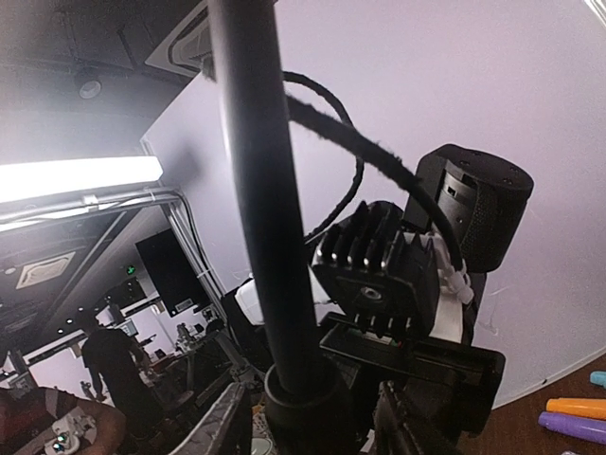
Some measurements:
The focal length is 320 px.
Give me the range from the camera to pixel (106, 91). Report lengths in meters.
2.007 meters.
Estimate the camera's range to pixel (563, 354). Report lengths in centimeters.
47.1 centimeters.
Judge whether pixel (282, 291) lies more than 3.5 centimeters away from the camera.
Yes.
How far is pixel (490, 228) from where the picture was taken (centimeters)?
15.4 centimeters.
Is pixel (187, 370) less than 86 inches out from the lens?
No.
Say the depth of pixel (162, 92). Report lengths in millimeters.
2498 millimeters.
